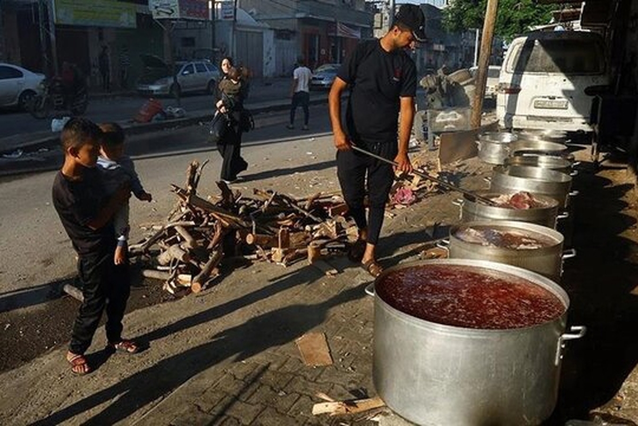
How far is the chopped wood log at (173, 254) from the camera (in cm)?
559.4
